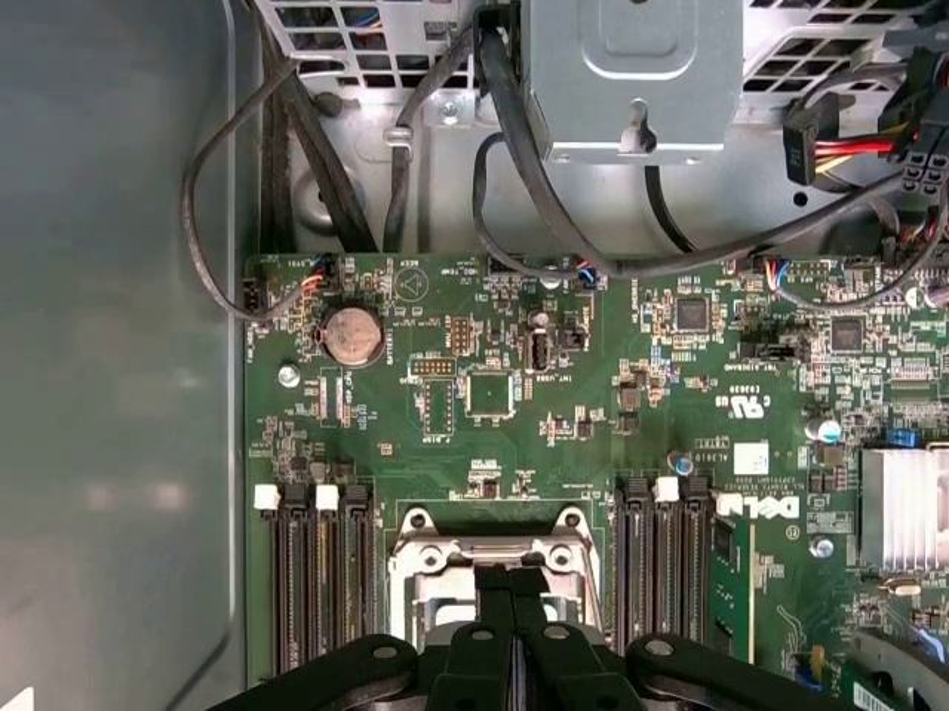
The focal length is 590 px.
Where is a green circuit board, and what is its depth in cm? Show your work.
Pixel: (512, 400)
Edge pixels: (247, 465), (859, 478)
Apparent size = sqrt((859 - 247)^2 + (478 - 465)^2) = 612 px
Actual size ≈ 22.5 cm
Distance from the camera = focal length * actual size / apparent size = 590 * 22.5 / 612 = 21.7 cm
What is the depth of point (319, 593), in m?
0.21
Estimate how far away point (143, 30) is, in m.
0.15
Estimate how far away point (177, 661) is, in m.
0.17
